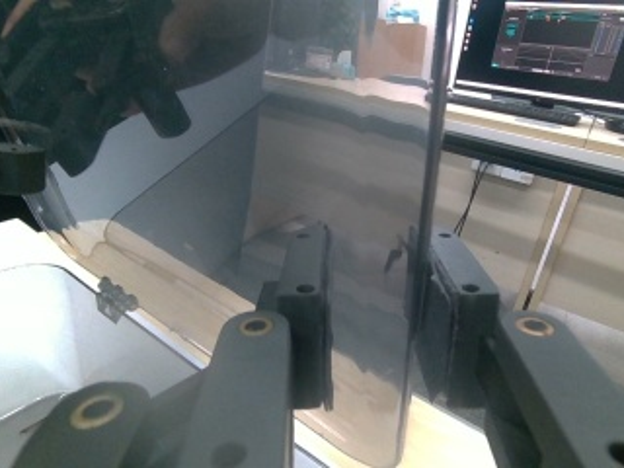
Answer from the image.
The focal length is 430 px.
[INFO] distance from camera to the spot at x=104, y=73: 168 mm
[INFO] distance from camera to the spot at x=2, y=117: 217 mm
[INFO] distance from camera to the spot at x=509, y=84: 1418 mm
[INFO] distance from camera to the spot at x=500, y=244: 1248 mm
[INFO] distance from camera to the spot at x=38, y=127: 207 mm
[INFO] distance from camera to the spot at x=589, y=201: 1083 mm
